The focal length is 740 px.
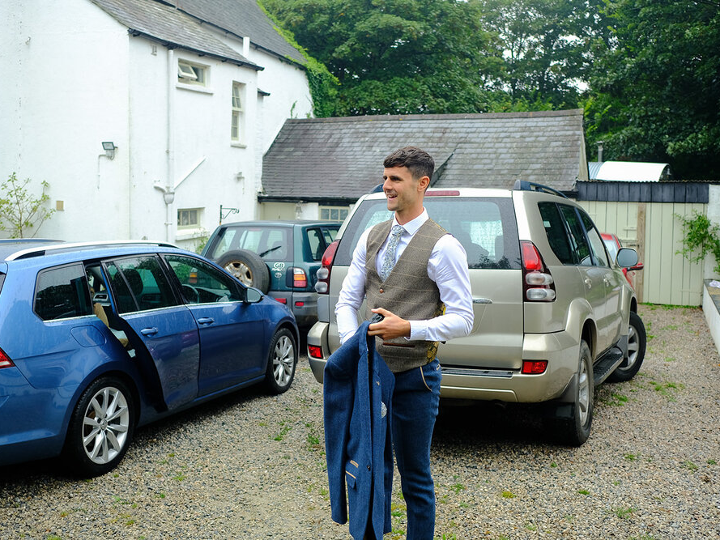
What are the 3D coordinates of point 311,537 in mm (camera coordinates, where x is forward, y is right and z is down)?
(4172, -276, 1516)

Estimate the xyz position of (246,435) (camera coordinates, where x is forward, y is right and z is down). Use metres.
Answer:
(6.13, -0.95, 1.38)

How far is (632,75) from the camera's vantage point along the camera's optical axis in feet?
83.1

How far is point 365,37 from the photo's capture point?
31.5 meters

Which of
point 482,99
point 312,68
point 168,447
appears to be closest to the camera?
point 168,447

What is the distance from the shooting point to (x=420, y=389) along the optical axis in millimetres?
3272

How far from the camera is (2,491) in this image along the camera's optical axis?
4778 millimetres

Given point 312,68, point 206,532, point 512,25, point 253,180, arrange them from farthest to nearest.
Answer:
1. point 512,25
2. point 312,68
3. point 253,180
4. point 206,532

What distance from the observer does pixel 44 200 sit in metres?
16.0

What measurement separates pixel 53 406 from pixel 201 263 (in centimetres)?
234

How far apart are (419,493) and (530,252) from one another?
93.6 inches

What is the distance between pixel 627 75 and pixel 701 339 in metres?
16.2

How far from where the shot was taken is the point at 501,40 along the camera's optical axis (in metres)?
44.4

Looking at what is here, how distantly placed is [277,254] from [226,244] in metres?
0.86

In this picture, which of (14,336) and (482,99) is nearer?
(14,336)

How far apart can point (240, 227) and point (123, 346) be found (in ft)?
16.5

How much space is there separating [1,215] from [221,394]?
1100cm

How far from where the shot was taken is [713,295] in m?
13.0

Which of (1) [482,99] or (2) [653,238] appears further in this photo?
(1) [482,99]

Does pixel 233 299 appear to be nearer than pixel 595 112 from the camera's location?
Yes

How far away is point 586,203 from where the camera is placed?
16515mm

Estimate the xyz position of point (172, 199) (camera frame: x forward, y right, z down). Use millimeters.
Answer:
(16672, -4272, -1601)

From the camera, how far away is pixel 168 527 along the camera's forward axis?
428 cm
